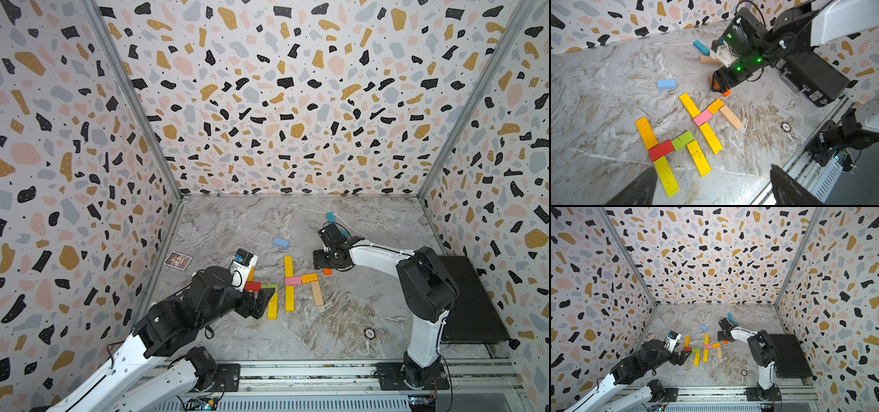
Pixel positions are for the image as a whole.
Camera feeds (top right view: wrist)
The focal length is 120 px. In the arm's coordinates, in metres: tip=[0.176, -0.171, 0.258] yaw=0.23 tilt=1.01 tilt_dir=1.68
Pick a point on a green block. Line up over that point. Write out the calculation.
Green block: at (683, 140)
Spot straight below the gripper: (696, 177)
Offset right in the picture ≈ -0.046 m
Offset up in the picture ≈ 0.085 m
Picture right, in the arm's axes = (cos(yaw), sin(yaw)) = (cos(0.23), sin(0.23)) = (0.974, 0.228)
Picture up, in the arm's axes = (-sin(yaw), cos(yaw)) = (-0.228, 0.974)
Move = offset right × picture right + offset up × picture up = -0.046 × (0.974, 0.228) + 0.085 × (-0.228, 0.974) = (-0.064, 0.072) m
New position = tip + move = (0.176, -0.171) + (-0.064, 0.072) = (0.112, -0.099) m
Length of the move = √((-0.064)² + 0.072²) = 0.096 m
Lined up before moving (within 0.02 m)? 0.096 ≥ 0.02, so no
